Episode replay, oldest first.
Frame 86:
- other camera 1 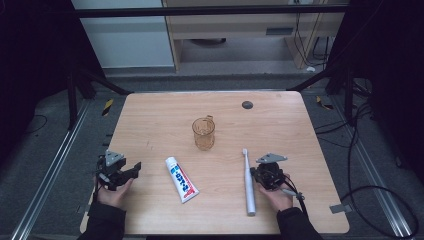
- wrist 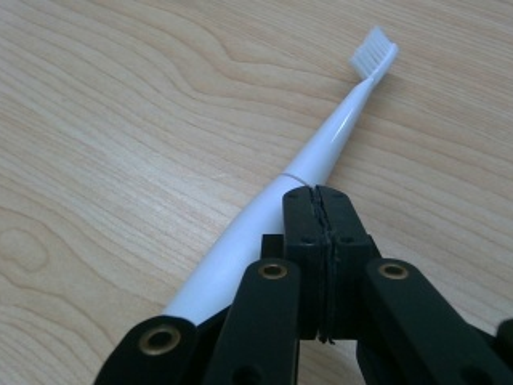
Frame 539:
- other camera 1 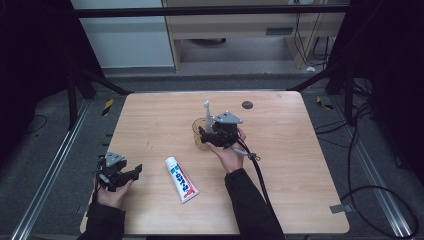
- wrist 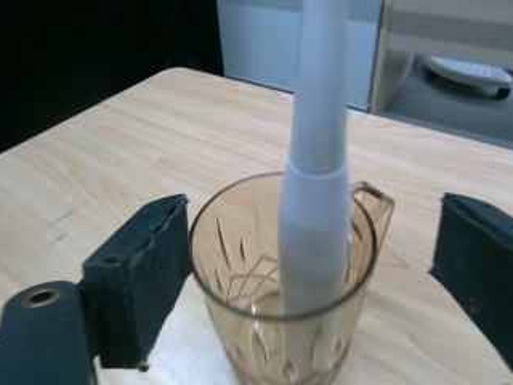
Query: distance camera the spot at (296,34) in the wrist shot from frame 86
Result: Approximately 6.8 inches
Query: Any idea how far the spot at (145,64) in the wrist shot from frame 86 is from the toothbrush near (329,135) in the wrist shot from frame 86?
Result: Approximately 4.0 inches
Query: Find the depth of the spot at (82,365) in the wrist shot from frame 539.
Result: Approximately 2.0 inches
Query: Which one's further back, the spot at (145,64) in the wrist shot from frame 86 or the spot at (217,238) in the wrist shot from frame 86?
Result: The spot at (145,64) in the wrist shot from frame 86
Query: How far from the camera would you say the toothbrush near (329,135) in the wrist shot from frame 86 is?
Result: Approximately 5.1 inches
